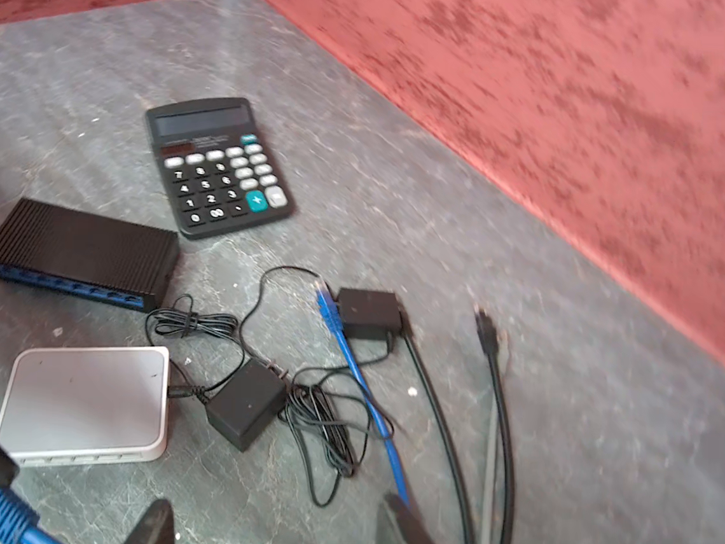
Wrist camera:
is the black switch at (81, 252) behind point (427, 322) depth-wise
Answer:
no
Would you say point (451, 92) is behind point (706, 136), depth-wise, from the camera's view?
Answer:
yes
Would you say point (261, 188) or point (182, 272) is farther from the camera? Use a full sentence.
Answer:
Between point (261, 188) and point (182, 272), the one lying at greater depth is point (261, 188).
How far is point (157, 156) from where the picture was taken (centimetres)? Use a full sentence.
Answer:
Judging by eye, point (157, 156) is 39.7 centimetres from the camera.
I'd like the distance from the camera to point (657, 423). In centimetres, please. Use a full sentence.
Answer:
The estimated depth of point (657, 423) from the camera is 42.4 centimetres.
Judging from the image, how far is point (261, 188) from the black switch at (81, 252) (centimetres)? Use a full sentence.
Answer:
As the crow flies, point (261, 188) to the black switch at (81, 252) is 18.2 centimetres.
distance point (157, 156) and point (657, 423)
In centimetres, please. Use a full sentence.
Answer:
As the crow flies, point (157, 156) to point (657, 423) is 50.2 centimetres.
